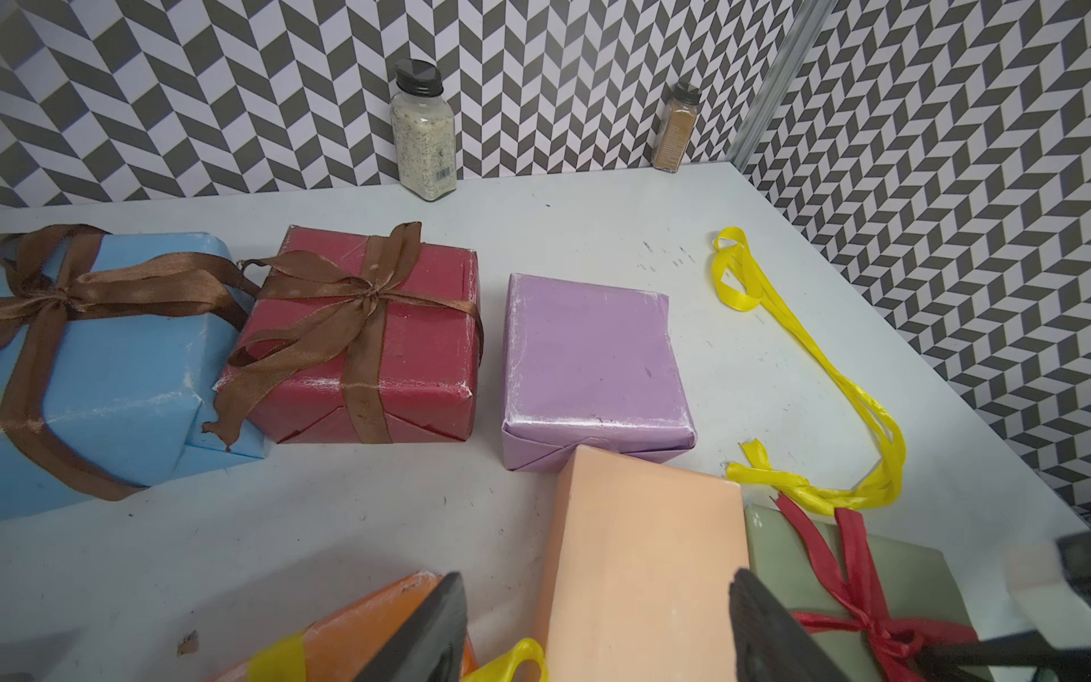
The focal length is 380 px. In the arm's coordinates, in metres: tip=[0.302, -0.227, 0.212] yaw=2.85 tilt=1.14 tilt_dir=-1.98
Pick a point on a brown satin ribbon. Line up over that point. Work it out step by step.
Brown satin ribbon: at (346, 325)
Going straight down, the gripper lands at: (497, 635)
Error right in the image: about -0.122 m
Error up in the image: about 0.147 m
Image right, in the arm's axes = (cos(yaw), sin(yaw)) = (cos(2.85), sin(2.85)) = (-0.958, 0.287)
Image up, in the arm's axes = (-sin(yaw), cos(yaw)) = (-0.287, -0.958)
Move = error right * image right + error up * image up = -0.122 * (-0.958, 0.287) + 0.147 * (-0.287, -0.958) = (0.075, -0.176) m
New position = tip + move = (0.302, -0.227) + (0.075, -0.176) = (0.377, -0.403) m
Length of the move = sqrt(0.075^2 + (-0.176)^2) = 0.191 m
Lined up already (within 0.02 m)? 0.191 >= 0.02, so no
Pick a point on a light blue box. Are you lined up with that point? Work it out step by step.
Light blue box: at (130, 394)
Going straight down, the gripper lands at: (497, 635)
Error right in the image: about -0.208 m
Error up in the image: about 0.089 m
Image right, in the arm's axes = (cos(yaw), sin(yaw)) = (cos(2.85), sin(2.85)) = (-0.958, 0.287)
Image up, in the arm's axes = (-sin(yaw), cos(yaw)) = (-0.287, -0.958)
Move = error right * image right + error up * image up = -0.208 * (-0.958, 0.287) + 0.089 * (-0.287, -0.958) = (0.174, -0.145) m
New position = tip + move = (0.302, -0.227) + (0.174, -0.145) = (0.476, -0.372) m
Length of the move = sqrt(0.174^2 + (-0.145)^2) = 0.226 m
Lined up (within 0.02 m)? 0.226 >= 0.02, so no
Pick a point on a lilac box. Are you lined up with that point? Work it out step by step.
Lilac box: at (592, 382)
Going straight down, the gripper lands at: (497, 635)
Error right in the image: about 0.045 m
Error up in the image: about 0.137 m
Image right, in the arm's axes = (cos(yaw), sin(yaw)) = (cos(2.85), sin(2.85)) = (-0.958, 0.287)
Image up, in the arm's axes = (-sin(yaw), cos(yaw)) = (-0.287, -0.958)
Move = error right * image right + error up * image up = 0.045 * (-0.958, 0.287) + 0.137 * (-0.287, -0.958) = (-0.082, -0.118) m
New position = tip + move = (0.302, -0.227) + (-0.082, -0.118) = (0.220, -0.345) m
Length of the move = sqrt((-0.082)^2 + (-0.118)^2) = 0.144 m
Lined up (within 0.02 m)? 0.144 >= 0.02, so no
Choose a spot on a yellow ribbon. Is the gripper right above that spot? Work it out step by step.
Yellow ribbon: at (877, 491)
Going straight down, the gripper lands at: (497, 635)
Error right in the image: about 0.364 m
Error up in the image: about 0.119 m
Image right, in the arm's axes = (cos(yaw), sin(yaw)) = (cos(2.85), sin(2.85)) = (-0.958, 0.287)
Image up, in the arm's axes = (-sin(yaw), cos(yaw)) = (-0.287, -0.958)
Move = error right * image right + error up * image up = 0.364 * (-0.958, 0.287) + 0.119 * (-0.287, -0.958) = (-0.383, -0.010) m
New position = tip + move = (0.302, -0.227) + (-0.383, -0.010) = (-0.081, -0.237) m
Length of the move = sqrt((-0.383)^2 + (-0.010)^2) = 0.383 m
Lined up (within 0.02 m)? 0.383 >= 0.02, so no
